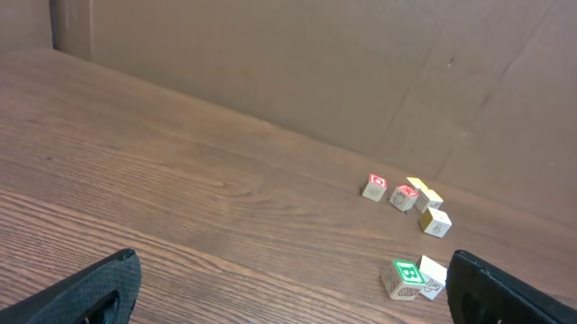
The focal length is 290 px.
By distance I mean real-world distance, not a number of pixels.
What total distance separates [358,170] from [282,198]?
0.689 ft

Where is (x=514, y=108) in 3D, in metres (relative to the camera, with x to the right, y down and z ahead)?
(0.430, -0.104, 0.555)

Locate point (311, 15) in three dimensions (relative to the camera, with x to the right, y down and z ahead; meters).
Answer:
(0.039, -0.266, 0.527)

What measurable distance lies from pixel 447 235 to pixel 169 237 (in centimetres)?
41.1

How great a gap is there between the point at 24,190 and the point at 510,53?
72.7cm

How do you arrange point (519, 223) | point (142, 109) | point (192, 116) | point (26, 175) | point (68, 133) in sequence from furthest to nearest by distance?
point (519, 223) > point (192, 116) > point (142, 109) > point (68, 133) > point (26, 175)

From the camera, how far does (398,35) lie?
1.713ft

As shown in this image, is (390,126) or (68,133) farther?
(390,126)

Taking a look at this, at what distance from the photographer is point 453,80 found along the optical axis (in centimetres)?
54.5

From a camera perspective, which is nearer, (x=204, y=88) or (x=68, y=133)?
(x=68, y=133)

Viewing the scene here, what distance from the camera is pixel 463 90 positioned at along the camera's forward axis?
0.551 metres

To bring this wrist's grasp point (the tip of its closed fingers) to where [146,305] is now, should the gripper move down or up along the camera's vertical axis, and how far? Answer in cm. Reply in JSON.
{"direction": "down", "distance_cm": 8.1}

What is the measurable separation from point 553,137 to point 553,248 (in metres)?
0.215

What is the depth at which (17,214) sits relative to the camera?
26.5 centimetres

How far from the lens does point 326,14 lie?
0.522 metres

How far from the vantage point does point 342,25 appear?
527 mm

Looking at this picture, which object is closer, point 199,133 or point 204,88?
point 199,133

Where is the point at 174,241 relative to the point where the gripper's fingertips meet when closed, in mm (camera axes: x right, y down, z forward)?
(-115, 46, 198)

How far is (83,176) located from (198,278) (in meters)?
0.185

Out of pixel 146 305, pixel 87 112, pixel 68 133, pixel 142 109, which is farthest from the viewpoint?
pixel 142 109

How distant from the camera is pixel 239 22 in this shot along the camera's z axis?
547 mm

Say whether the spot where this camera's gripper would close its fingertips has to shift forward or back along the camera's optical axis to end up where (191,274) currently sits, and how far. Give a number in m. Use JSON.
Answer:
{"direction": "forward", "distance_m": 0.173}

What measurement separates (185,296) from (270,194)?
18.7 centimetres

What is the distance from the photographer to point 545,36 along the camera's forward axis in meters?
0.494

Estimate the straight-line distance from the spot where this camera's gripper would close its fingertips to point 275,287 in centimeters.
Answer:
21.0

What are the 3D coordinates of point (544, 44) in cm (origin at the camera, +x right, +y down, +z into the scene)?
(43.9, -20.4, 50.0)

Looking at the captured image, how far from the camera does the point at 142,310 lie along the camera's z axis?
0.229m
